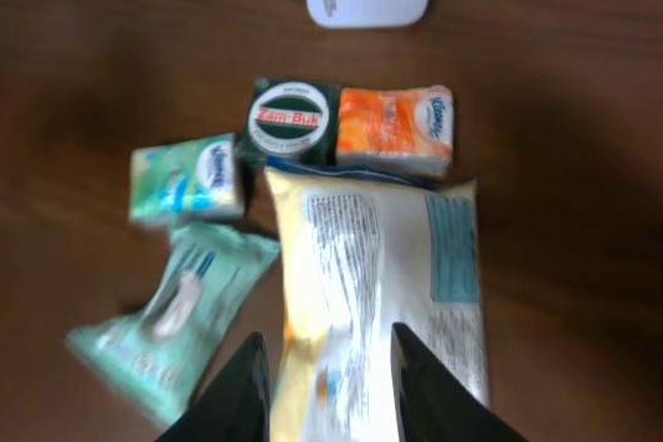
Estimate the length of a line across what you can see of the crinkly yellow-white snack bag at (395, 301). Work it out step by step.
Physical span: about 10.6 cm
Edge pixels: (284, 304), (481, 300)
Span in the image = sqrt((481 - 284)^2 + (304 - 300)^2) = 197 px
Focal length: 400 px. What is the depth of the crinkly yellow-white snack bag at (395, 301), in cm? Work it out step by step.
Depth = focal length * physical span / span in the image = 400 * 10.6 / 197 = 21.5 cm
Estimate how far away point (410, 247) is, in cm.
21.1
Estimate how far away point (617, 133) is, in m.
0.27
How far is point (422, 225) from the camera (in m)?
0.22
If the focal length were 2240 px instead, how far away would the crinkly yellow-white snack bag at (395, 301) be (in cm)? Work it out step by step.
Depth = focal length * physical span / span in the image = 2240 * 10.6 / 197 = 120.5 cm
